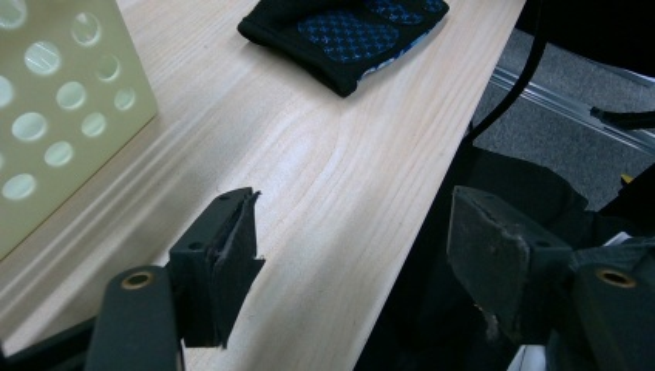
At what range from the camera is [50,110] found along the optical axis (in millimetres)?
102

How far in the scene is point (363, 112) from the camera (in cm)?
16.7

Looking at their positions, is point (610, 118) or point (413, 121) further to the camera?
point (610, 118)

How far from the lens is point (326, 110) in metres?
0.17

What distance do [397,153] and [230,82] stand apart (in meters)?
0.09

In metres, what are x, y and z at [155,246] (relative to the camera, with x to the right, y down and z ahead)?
(-0.065, 0.023, 0.125)

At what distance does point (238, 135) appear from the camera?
15.2 centimetres

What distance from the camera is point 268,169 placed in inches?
5.75

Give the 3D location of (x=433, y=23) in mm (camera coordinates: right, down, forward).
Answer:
(60, -92, 190)

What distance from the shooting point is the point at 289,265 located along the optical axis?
5.05 inches

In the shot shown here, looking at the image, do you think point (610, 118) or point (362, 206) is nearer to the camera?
point (362, 206)

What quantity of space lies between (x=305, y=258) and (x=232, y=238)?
0.182 ft

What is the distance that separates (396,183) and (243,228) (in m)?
0.08

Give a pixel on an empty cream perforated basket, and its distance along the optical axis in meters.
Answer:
(62, 99), 0.104 meters

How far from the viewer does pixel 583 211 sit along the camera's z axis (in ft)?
0.95

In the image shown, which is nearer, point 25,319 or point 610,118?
point 25,319

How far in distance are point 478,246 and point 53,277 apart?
0.14 meters

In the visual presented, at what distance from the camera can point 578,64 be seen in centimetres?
125.8
